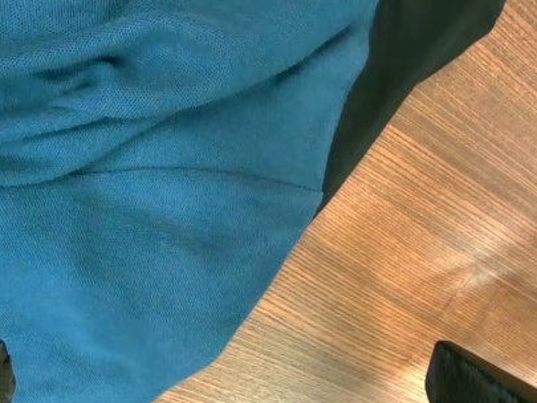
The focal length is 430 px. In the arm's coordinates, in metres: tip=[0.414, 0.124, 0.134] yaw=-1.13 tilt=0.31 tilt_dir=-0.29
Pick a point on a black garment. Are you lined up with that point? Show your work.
Black garment: at (439, 9)
Where the gripper would land: (172, 232)
Gap right in the image ~ 0.134 m
Gap up in the image ~ 0.105 m
Image right, in the arm's axes = (cos(yaw), sin(yaw)) = (cos(-1.13), sin(-1.13)) = (0.427, -0.904)
Image up, in the arm's axes = (-sin(yaw), cos(yaw)) = (0.904, 0.427)
Move = gap right * image right + gap up * image up = 0.134 * (0.427, -0.904) + 0.105 * (0.904, 0.427) = (0.152, -0.076) m
Target = tip + move = (0.414, 0.124) + (0.152, -0.076) = (0.566, 0.048) m
Distance to move = sqrt(0.152**2 + (-0.076)**2) = 0.170 m
Lined up (within 0.02 m)? 0.170 >= 0.02, so no
